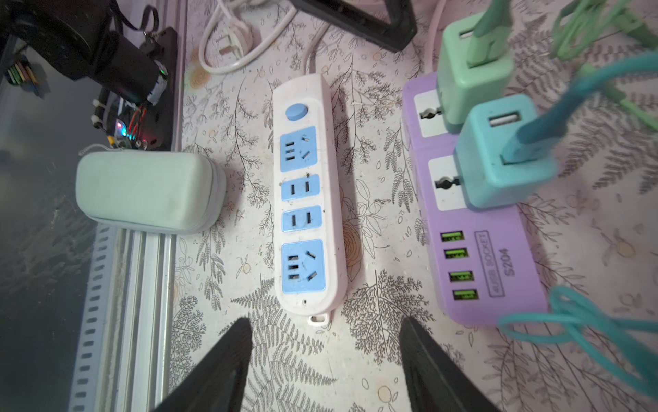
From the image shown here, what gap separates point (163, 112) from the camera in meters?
0.307

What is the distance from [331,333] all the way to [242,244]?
11.3cm

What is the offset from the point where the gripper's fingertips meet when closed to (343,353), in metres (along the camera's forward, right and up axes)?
(0.077, 0.015, -0.056)

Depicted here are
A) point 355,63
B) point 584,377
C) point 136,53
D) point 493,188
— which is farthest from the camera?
point 136,53

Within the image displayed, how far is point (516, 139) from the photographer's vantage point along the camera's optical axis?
8.6cm

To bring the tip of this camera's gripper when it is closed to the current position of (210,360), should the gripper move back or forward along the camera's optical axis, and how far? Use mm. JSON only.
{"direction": "back", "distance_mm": 24}

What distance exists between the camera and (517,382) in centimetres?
13.7

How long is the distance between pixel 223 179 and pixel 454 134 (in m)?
0.209

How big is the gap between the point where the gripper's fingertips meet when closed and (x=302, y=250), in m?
0.081

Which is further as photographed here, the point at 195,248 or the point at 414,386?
the point at 195,248

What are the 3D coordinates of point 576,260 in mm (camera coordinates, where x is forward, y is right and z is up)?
(142, 155, -34)

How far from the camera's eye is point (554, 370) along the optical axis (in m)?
0.133

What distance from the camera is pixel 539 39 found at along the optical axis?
182 mm

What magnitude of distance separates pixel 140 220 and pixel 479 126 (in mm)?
281

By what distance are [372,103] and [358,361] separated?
7.93 inches

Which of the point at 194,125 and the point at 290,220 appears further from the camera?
the point at 194,125

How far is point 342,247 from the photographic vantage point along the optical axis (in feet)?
0.586

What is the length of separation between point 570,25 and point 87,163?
0.438 metres

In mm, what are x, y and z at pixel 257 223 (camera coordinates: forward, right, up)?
(225, -65, -21)

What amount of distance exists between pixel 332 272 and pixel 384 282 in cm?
4.3

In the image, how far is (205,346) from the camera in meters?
0.210

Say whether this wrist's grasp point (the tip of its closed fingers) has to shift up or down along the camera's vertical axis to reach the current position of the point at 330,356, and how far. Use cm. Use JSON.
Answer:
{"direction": "down", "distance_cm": 5.9}

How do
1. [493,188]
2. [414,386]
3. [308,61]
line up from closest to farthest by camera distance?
[414,386] < [493,188] < [308,61]

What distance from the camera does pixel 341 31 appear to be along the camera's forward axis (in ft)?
0.823

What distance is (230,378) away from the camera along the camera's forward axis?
7.7cm

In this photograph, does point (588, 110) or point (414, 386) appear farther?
point (588, 110)

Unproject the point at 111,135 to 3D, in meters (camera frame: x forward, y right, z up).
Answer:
(0.305, -0.283, 0.081)
